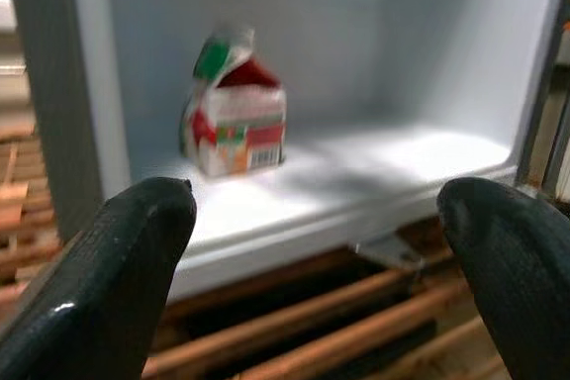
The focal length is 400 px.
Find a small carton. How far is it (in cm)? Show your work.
Pixel: (235, 117)
Endpoints: (233, 27), (233, 173)
Apparent size = 173 - 27 = 146 px
Actual size ≈ 12.0 cm
Distance = focal length × actual size / apparent size = 400 × 12.0 / 146 = 32.9 cm
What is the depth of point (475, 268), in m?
0.086
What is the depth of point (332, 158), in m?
0.366
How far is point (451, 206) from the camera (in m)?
0.096
